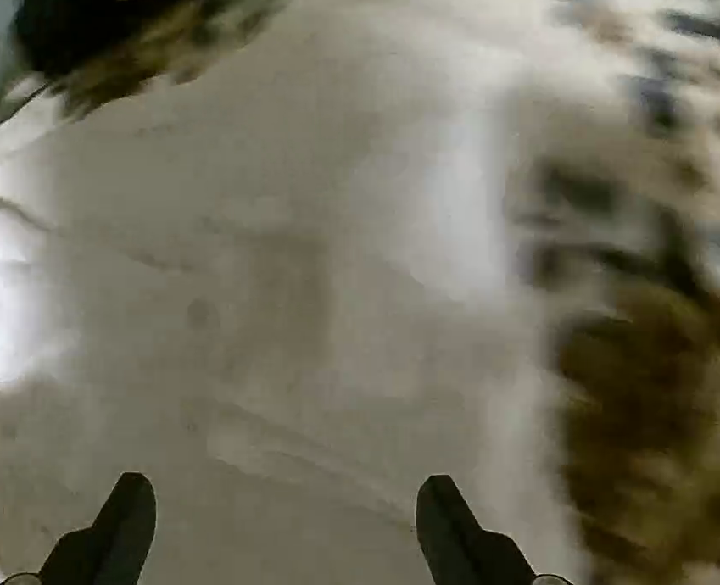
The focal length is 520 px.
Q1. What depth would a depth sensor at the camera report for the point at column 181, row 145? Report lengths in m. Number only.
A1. 0.290

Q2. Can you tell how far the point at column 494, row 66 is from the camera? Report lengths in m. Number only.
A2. 0.254

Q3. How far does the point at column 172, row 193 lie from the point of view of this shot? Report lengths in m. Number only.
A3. 0.288

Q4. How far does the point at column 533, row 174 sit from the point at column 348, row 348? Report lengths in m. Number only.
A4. 0.125

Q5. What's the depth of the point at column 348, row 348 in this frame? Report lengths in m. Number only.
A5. 0.256

